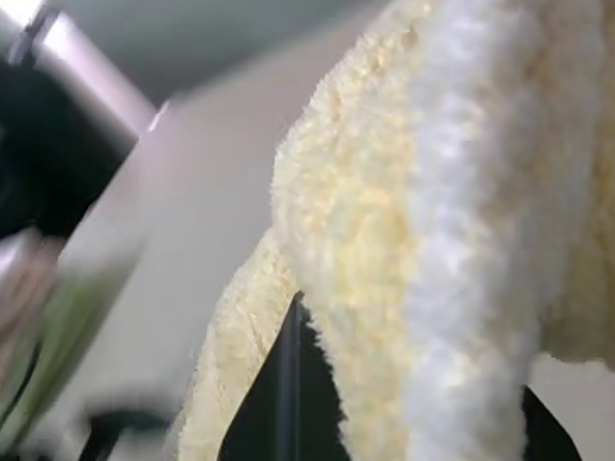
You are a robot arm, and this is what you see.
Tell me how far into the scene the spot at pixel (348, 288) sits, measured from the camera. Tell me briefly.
From the lens, the spot at pixel (348, 288) is about 6.1 cm away.
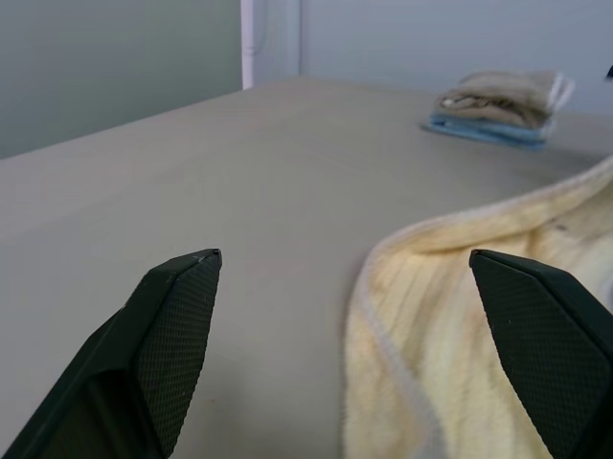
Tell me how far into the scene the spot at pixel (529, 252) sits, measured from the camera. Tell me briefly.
From the lens, the spot at pixel (529, 252) is about 26.0 cm away.
